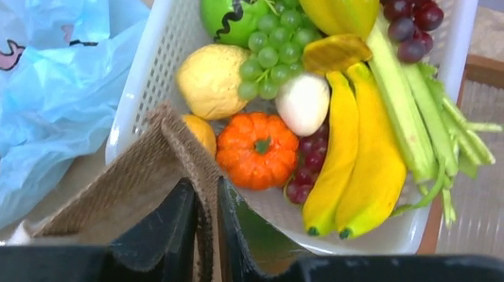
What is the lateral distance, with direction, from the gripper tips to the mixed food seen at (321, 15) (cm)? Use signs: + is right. +9.5
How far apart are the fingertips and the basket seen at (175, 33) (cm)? 23.0
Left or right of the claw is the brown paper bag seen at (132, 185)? left
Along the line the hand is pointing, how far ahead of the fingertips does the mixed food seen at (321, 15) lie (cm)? 19.4
